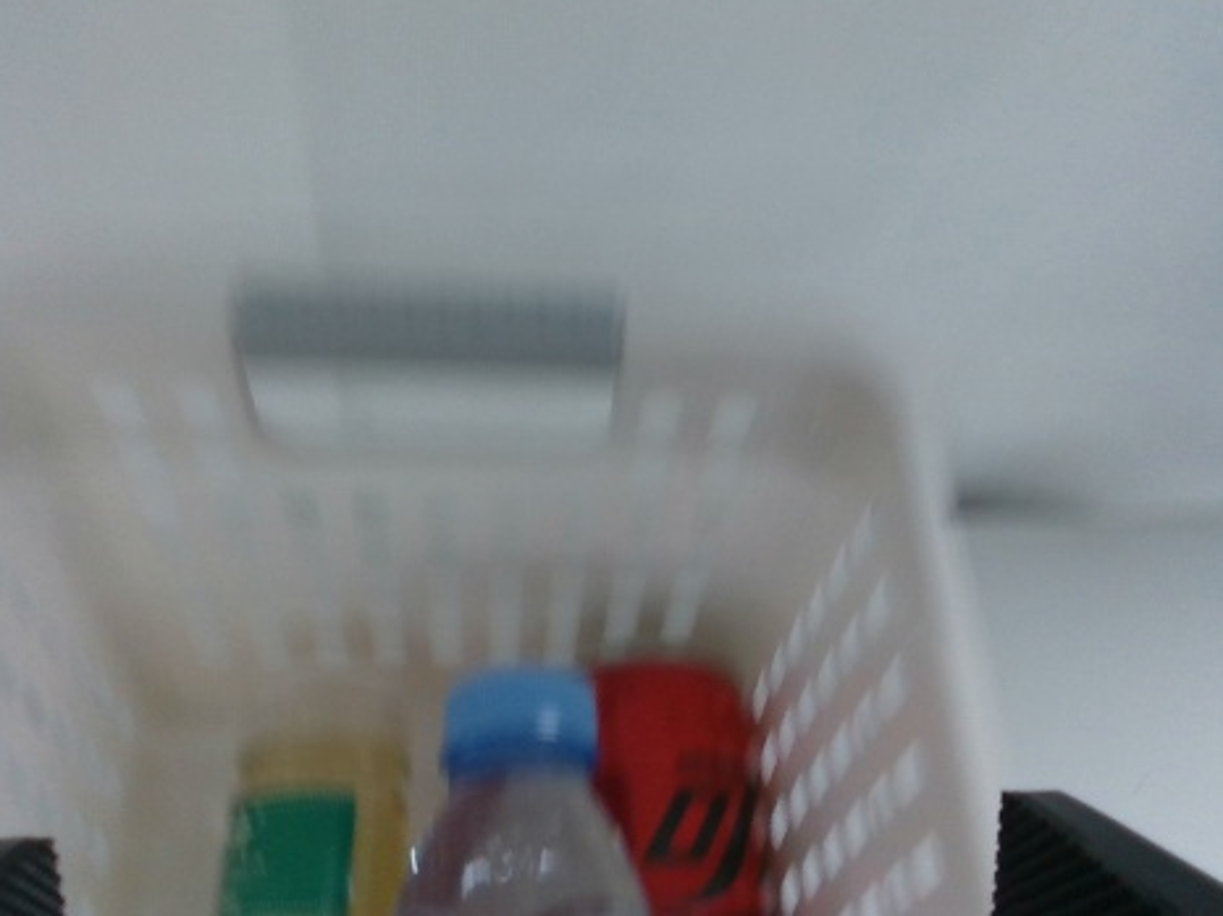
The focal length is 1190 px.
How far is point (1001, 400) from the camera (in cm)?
34.0
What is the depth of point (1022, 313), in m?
0.30
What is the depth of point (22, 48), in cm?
21.0
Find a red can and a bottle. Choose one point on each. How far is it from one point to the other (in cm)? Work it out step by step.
Red can: pixel (673, 775), depth ≈ 31.0 cm
Bottle: pixel (316, 846), depth ≈ 28.8 cm
Gap across the image ≈ 8.8 cm
Depth gap = 31.0 − 28.8 = 2.2 cm
Straight-line distance = √(gap across the image² + depth gap²) = √(8.8² + 2.2²) = 9.1 cm
